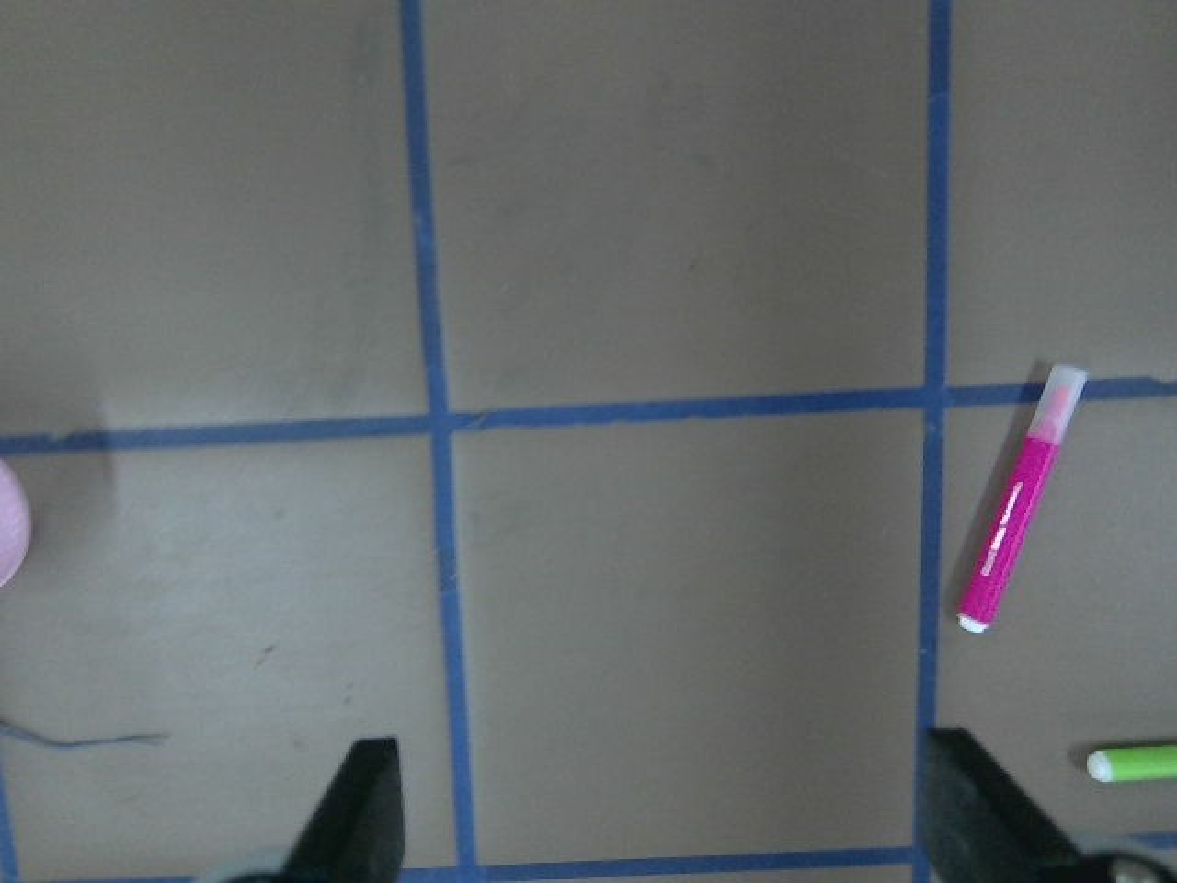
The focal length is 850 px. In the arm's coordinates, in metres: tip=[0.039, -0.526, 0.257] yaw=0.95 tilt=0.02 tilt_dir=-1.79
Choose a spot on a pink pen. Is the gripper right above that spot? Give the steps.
Pink pen: at (1063, 385)
Where the gripper would land: (629, 504)
Gap right in the picture ≈ 0.208 m
Gap up in the picture ≈ 0.056 m
Picture right, in the arm's axes = (cos(yaw), sin(yaw)) = (cos(0.95), sin(0.95)) = (0.582, 0.813)
Picture up, in the arm's axes = (-sin(yaw), cos(yaw)) = (-0.813, 0.582)
Move = gap right × picture right + gap up × picture up = 0.208 × (0.582, 0.813) + 0.056 × (-0.813, 0.582) = (0.076, 0.202) m
Goal = tip + move = (0.039, -0.526) + (0.076, 0.202) = (0.115, -0.324) m
Length of the move = √(0.076² + 0.202²) = 0.216 m
Lined up (within 0.02 m)? 0.216 ≥ 0.02, so no
